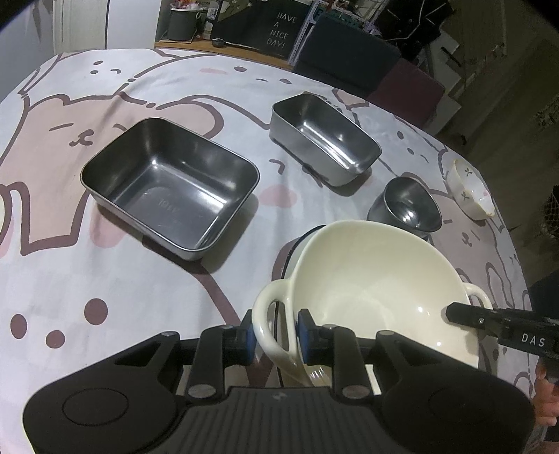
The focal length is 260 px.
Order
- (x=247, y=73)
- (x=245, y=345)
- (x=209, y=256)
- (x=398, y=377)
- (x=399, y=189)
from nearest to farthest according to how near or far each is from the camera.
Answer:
(x=398, y=377) → (x=245, y=345) → (x=209, y=256) → (x=399, y=189) → (x=247, y=73)

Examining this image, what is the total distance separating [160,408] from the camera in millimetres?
52

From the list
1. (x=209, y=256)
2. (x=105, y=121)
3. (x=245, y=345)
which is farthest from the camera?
(x=105, y=121)

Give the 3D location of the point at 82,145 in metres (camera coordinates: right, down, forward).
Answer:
(-0.224, -0.125, 0.215)

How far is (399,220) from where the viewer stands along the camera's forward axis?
0.846ft

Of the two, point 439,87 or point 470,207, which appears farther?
point 439,87

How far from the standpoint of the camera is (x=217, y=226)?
0.749 ft

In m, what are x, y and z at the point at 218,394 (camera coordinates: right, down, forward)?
(-0.016, 0.036, 0.060)

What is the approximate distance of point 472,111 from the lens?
6.549 ft

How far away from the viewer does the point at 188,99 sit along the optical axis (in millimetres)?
301

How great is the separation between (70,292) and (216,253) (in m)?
0.133

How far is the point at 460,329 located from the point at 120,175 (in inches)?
13.61

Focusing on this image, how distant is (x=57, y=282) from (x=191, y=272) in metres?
0.122

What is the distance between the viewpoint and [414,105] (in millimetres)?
1618

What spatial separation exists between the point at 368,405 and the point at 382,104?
2.084 metres

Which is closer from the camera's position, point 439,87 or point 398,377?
point 398,377

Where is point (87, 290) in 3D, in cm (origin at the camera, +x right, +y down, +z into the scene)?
(-15.2, 2.8, 16.6)

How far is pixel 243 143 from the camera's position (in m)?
0.292

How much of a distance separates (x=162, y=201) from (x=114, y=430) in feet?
0.705

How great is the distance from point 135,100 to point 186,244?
0.240 meters

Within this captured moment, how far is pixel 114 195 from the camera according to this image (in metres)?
0.204

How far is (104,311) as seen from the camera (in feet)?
0.542

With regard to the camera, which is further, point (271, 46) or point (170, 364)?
point (271, 46)
